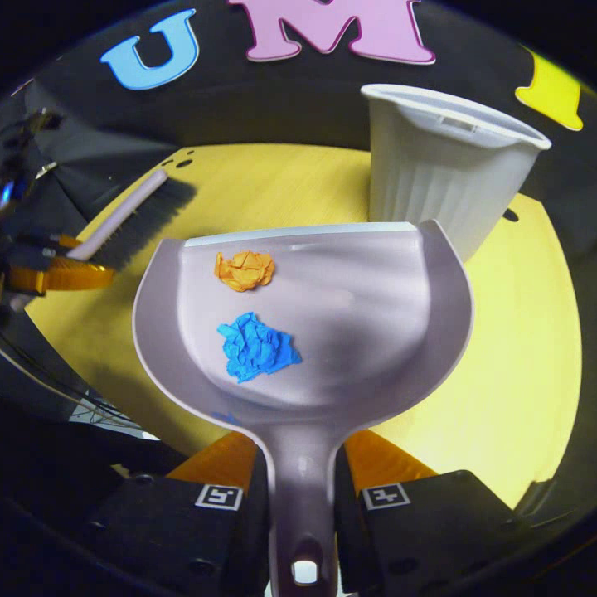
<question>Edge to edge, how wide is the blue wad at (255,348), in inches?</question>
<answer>1.6 inches</answer>
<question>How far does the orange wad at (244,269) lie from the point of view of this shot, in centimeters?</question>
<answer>17.3 centimeters</answer>
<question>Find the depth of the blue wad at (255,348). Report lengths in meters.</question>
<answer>0.156 meters</answer>
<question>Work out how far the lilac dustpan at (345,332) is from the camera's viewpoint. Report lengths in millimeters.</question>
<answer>158 millimeters</answer>
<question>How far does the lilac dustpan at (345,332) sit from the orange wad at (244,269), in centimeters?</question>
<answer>8.0 centimeters</answer>
